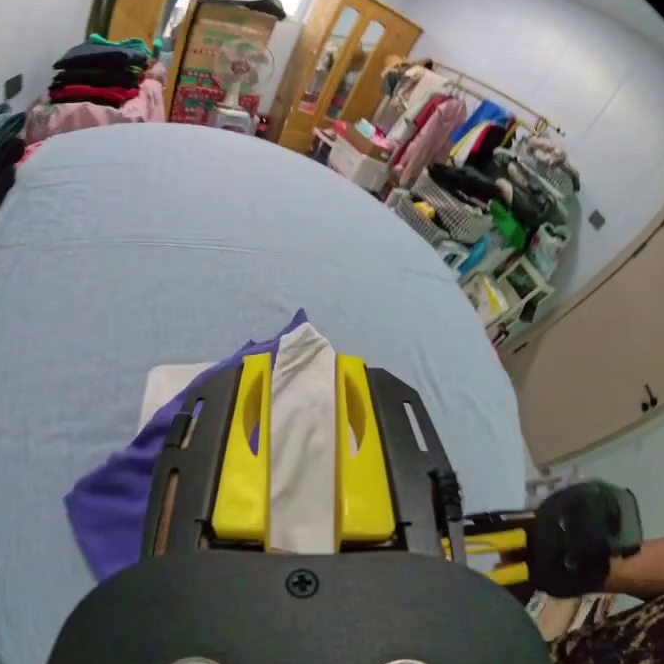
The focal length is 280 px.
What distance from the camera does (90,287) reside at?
0.862ft

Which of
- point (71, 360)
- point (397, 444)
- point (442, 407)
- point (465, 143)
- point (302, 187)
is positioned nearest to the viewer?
point (397, 444)

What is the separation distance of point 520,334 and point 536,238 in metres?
0.87

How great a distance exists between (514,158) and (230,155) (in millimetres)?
1709

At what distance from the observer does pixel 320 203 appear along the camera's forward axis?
0.61 m

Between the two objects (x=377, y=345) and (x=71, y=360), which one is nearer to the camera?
(x=71, y=360)

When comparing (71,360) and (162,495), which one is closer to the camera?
(162,495)

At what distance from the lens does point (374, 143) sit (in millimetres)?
1918

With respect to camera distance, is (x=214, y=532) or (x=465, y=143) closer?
(x=214, y=532)

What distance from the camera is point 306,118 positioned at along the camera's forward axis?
7.730 ft

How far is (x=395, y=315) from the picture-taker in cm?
47.9

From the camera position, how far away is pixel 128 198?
0.38m

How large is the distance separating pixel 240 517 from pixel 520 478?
0.57 m

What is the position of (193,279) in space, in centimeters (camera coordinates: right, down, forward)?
(-17.8, -7.2, 33.7)

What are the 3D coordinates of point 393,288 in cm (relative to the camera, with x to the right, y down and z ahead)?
(11.6, -8.3, 52.6)

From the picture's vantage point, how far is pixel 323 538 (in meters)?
0.21

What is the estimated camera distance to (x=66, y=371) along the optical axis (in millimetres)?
202

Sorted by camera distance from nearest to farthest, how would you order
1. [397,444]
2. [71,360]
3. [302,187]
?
1. [397,444]
2. [71,360]
3. [302,187]

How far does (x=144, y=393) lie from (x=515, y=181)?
6.633 feet

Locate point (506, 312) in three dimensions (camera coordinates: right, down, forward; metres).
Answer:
(1.164, -0.153, 1.699)

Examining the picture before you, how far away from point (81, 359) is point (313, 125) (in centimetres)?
305.8

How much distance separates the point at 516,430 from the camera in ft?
1.61

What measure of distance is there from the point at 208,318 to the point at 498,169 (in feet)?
6.42
